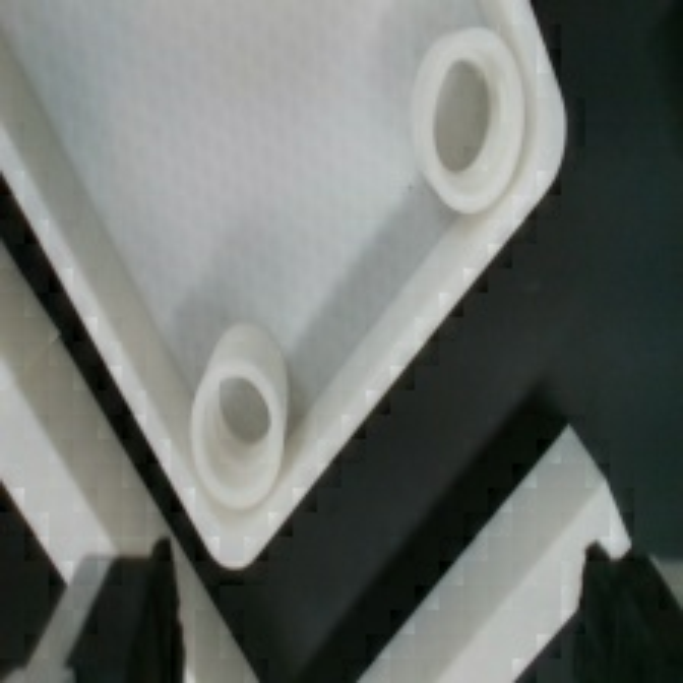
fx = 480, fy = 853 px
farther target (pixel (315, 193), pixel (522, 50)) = pixel (315, 193)
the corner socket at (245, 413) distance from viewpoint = 20 cm
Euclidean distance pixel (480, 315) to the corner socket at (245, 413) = 10 cm
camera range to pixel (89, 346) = 19 cm
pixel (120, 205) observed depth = 18 cm
